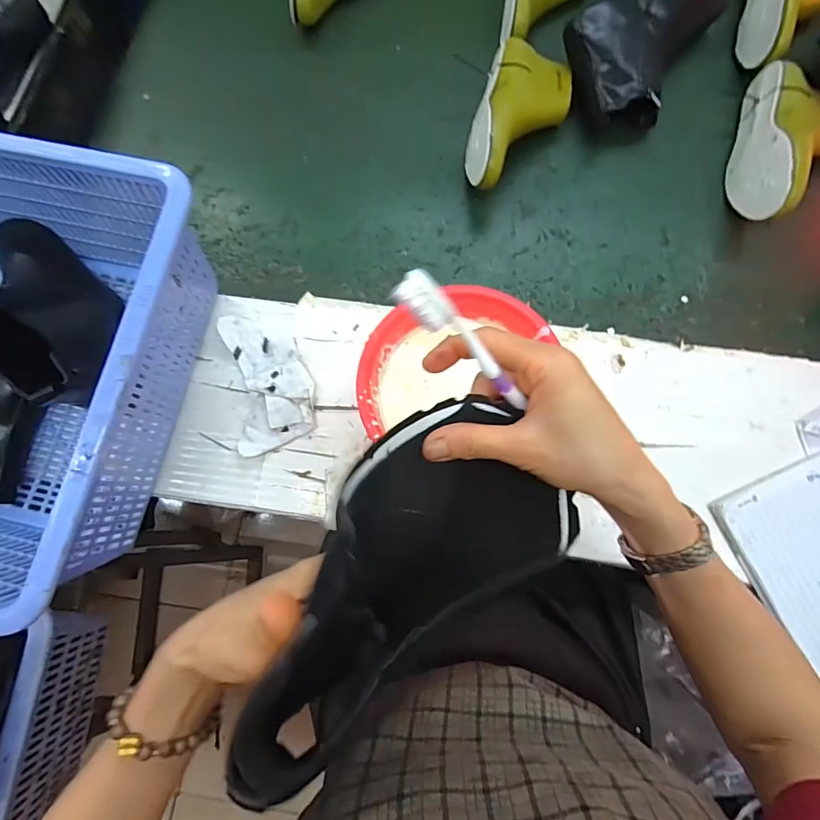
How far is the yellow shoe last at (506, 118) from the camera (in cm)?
54.8
